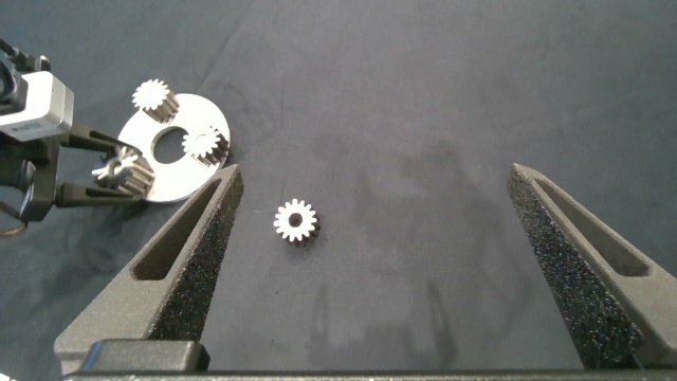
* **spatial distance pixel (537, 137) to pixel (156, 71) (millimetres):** 475
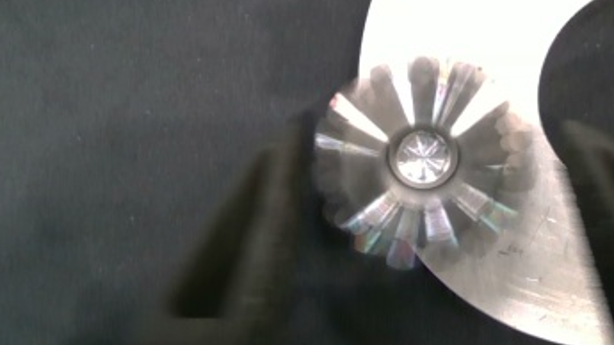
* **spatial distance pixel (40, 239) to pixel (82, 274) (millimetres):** 16
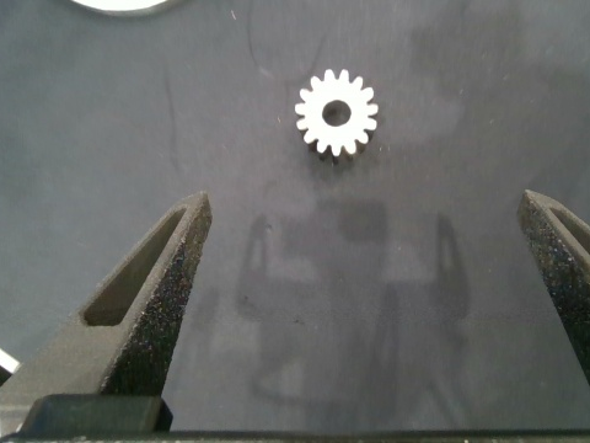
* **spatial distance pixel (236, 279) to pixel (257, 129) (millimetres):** 88
